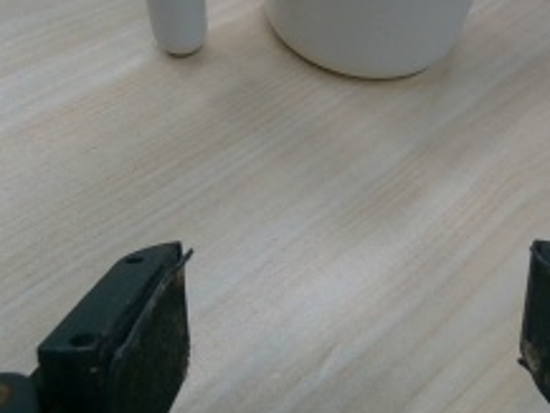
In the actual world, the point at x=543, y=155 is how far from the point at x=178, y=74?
around 12.0 centimetres
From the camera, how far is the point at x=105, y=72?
around 18.1 centimetres
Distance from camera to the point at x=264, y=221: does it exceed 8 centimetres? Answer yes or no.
yes
